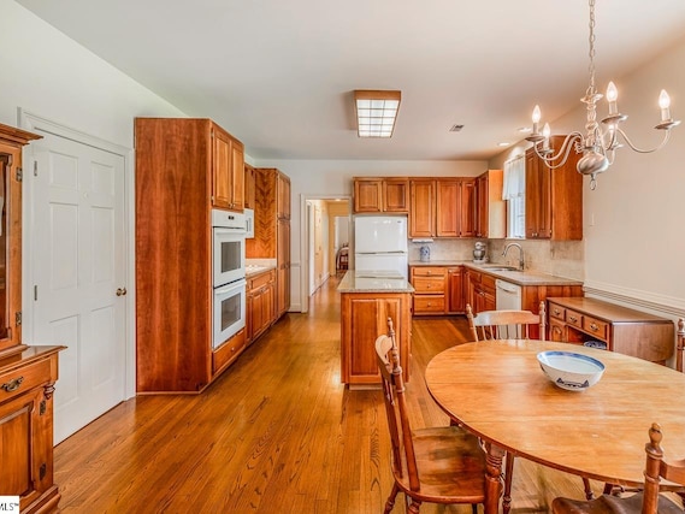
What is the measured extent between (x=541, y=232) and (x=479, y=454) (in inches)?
115

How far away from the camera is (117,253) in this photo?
2.90m

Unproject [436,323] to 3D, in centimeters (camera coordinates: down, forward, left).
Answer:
(104, 554, -148)

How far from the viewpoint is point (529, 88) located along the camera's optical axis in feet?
10.5

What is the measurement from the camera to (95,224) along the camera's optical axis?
2681 millimetres

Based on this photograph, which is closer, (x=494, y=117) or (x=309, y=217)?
(x=494, y=117)

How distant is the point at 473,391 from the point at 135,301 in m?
2.82

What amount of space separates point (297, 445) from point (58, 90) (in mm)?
2789

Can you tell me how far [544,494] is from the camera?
182 cm

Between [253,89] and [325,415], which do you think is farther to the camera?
[253,89]

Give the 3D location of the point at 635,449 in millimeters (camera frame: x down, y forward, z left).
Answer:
(550, 997, -836)

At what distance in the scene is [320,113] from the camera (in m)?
3.88

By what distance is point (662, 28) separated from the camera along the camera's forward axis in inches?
88.4

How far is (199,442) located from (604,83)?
14.2ft

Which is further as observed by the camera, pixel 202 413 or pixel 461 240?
pixel 461 240

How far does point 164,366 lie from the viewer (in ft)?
10.1

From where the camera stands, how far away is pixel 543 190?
11.9ft

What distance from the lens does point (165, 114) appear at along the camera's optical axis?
11.8 ft

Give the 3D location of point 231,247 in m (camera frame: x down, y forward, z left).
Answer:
(-0.10, 3.60, 1.12)

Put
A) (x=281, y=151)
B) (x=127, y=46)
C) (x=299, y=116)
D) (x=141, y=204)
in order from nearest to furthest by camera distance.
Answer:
(x=127, y=46), (x=141, y=204), (x=299, y=116), (x=281, y=151)

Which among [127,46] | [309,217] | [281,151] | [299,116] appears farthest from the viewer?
[309,217]

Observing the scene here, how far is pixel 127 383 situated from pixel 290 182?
4147mm

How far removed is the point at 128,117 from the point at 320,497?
10.4 feet
